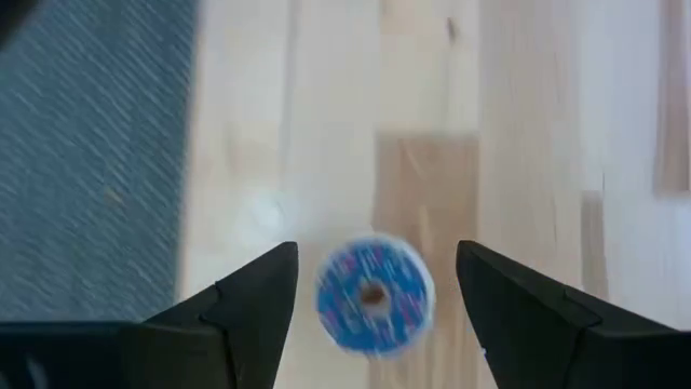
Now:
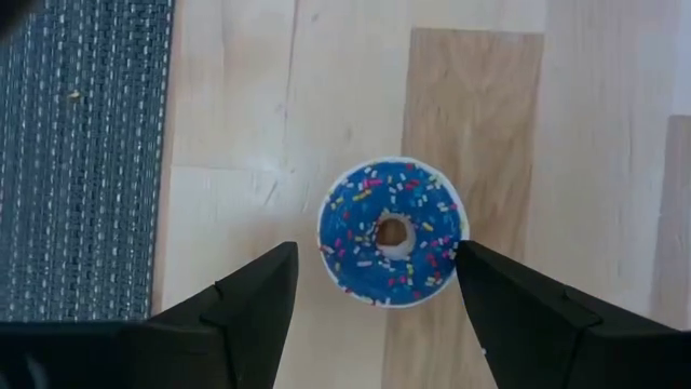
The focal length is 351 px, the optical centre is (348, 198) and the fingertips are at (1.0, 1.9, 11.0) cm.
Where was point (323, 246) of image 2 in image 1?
[317, 312]
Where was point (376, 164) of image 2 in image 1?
[353, 240]
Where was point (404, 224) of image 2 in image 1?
[380, 287]
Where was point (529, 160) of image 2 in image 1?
[476, 236]
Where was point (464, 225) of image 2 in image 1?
[430, 287]
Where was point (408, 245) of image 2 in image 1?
[386, 304]
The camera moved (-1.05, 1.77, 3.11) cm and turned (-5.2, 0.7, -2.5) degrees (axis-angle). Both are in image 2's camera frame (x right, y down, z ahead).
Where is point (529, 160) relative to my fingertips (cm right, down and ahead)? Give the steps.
Same point in image 1: (476, 236)
Lens distortion: small
Corrected for the turn = (476, 236) rotated by (5.2, -0.7, 2.5) degrees = (469, 209)
Parallax in x = 469 - 529 = -60 px
Pixels from centre = 469 - 348 = 121 px
Depth = (focal length · move right - pixels from centre · move ahead) / parallax = (351 · (-1.05) - 121 · 3.11) / (-60) = (-368.55 - 376.31) / (-60) = -744.86 / (-60) = 12.4 cm
Right of the camera = (x - centre x) · depth / focal length = (529 - 348) · 12.4 / 351 = 6.4 cm
Down from the camera = (y - centre y) · depth / focal length = (160 - 198) · 12.4 / 351 = -1.3 cm
From the fingertips = (right, down, depth) - fingertips = (6.4, -1.3, 12.4) - (1.0, 1.9, 11.0) = (5.4, -3.2, 1.4) cm
Would closing now pinch that exact spot? no
